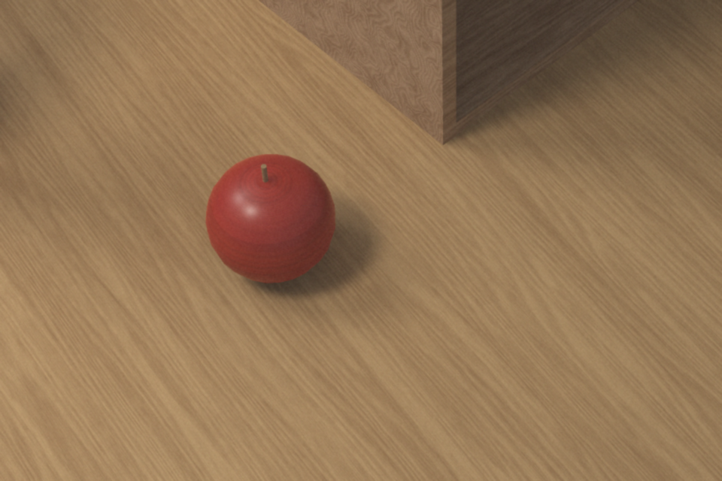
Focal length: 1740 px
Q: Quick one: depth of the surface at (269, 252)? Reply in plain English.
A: Around 79.3 cm.
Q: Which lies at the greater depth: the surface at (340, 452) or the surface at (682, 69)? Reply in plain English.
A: The surface at (682, 69), it's more distant.
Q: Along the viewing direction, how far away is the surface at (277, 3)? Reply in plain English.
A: 93.1 cm.
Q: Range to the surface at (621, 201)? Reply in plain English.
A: Maybe 85.2 cm.
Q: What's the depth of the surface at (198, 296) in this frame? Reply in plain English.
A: Estimated at 82.8 cm.
